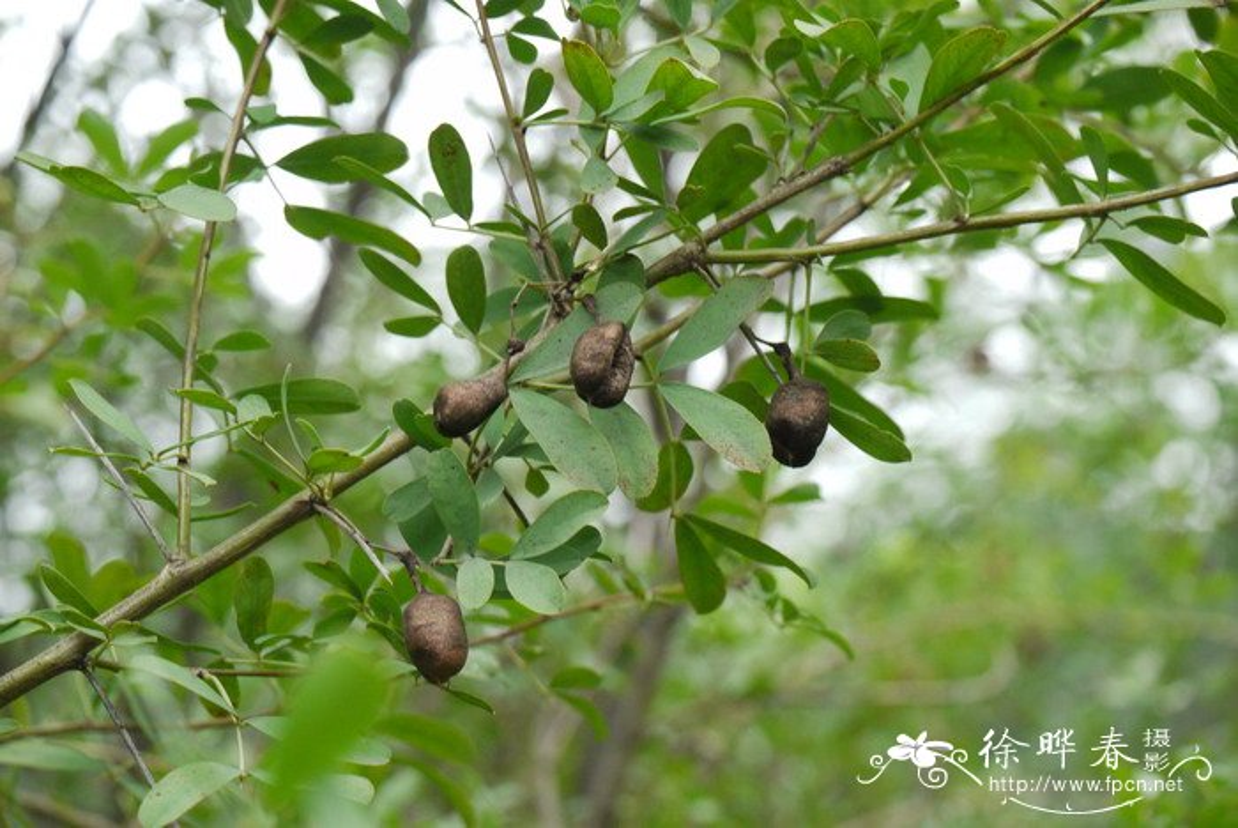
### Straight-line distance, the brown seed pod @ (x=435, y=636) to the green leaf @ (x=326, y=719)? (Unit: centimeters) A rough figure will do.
13 cm

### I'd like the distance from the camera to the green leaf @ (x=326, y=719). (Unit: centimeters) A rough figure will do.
29 cm

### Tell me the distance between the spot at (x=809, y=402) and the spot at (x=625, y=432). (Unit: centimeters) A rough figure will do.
4 cm

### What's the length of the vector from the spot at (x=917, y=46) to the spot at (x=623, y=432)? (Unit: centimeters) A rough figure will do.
13 cm

